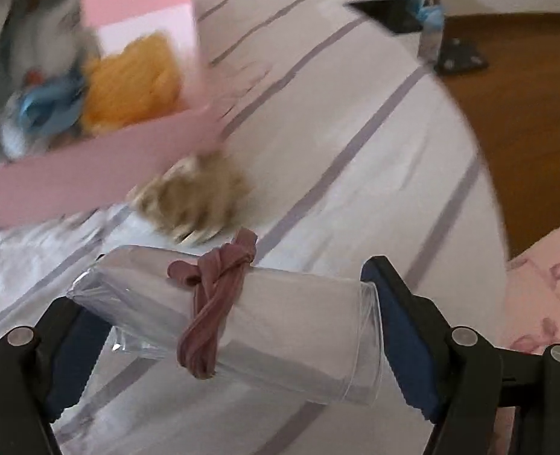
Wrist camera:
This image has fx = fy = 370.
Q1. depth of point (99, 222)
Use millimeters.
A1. 180 mm

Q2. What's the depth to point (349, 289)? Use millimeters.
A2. 101 mm

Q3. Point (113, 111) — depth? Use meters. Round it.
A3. 0.14 m

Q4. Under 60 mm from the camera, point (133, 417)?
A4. No

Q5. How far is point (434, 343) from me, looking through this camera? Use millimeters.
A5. 78 mm

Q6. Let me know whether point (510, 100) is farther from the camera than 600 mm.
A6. Yes

